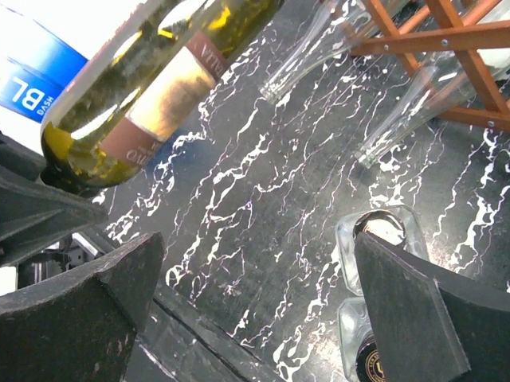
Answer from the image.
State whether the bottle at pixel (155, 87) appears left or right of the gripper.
left
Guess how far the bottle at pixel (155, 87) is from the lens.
8.7 inches
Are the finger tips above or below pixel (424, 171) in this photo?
below
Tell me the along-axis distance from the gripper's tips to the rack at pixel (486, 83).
8.5 inches
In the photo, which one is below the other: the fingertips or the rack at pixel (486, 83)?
the fingertips
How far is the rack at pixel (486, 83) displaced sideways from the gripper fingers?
8.9 inches right
